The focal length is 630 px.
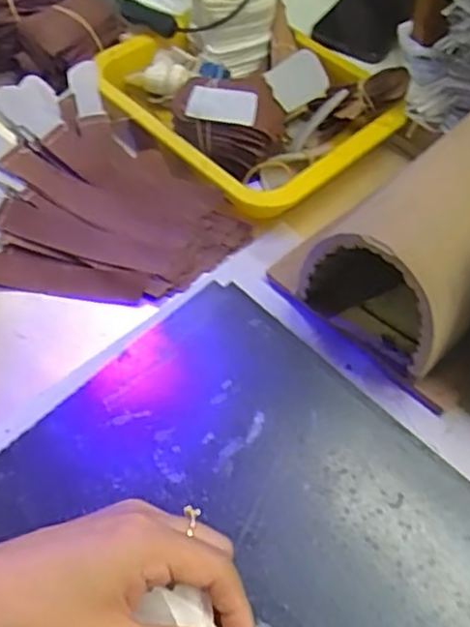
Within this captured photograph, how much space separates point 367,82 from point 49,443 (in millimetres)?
388

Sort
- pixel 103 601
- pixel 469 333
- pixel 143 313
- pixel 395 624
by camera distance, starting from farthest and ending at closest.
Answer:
pixel 143 313 → pixel 469 333 → pixel 395 624 → pixel 103 601

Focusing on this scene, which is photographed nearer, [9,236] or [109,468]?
[109,468]

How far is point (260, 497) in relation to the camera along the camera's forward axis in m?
0.360

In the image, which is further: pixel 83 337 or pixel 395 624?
pixel 83 337

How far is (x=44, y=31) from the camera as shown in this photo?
1.961 ft

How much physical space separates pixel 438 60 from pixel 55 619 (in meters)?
0.519

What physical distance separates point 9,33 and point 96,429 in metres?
0.410

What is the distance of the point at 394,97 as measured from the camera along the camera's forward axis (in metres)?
0.525

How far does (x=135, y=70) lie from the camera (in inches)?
23.28

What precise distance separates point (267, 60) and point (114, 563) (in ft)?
1.573

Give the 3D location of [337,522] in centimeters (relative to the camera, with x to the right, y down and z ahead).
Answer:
(5.7, 11.3, 34.8)

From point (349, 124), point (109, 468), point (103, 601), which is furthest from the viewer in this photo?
point (349, 124)

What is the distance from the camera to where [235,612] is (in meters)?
0.294

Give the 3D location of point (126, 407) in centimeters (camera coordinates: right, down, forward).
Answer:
(-6.4, 5.5, 39.1)

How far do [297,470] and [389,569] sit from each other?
70 mm

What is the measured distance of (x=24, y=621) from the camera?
26.7 centimetres

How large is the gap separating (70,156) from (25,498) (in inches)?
10.66

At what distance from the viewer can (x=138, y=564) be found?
0.277 metres

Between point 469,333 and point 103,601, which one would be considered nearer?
point 103,601

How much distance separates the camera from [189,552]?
283mm

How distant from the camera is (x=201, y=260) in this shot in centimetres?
49.8

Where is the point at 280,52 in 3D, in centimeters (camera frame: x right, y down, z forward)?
(4.4, -24.8, 57.9)
